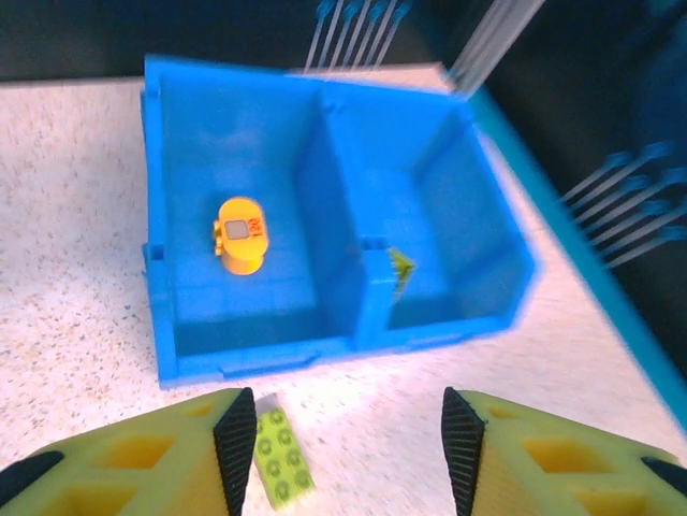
### How far should you strafe to line up with the orange brick at <242, 232> in millimetres? A rough figure will do.
left: 95 mm

### How far away from the viewer does the green brick at <281, 457> sit in millimetres? A rough figure will do.
309 mm

### How far to the left or right of where the gripper is pointing is the tray at <259, 358> in millimetres? A rough figure will do.
left: 65 mm

